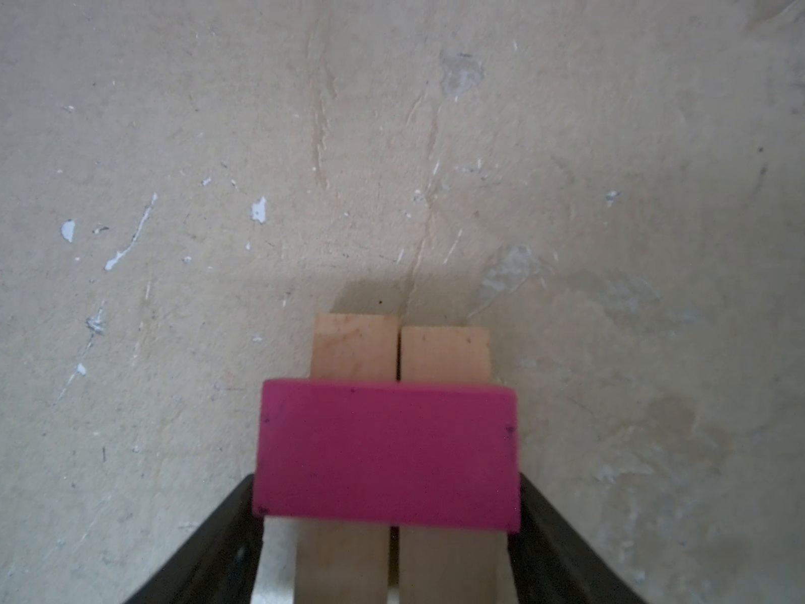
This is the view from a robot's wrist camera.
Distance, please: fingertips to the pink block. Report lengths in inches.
1.0 inches.
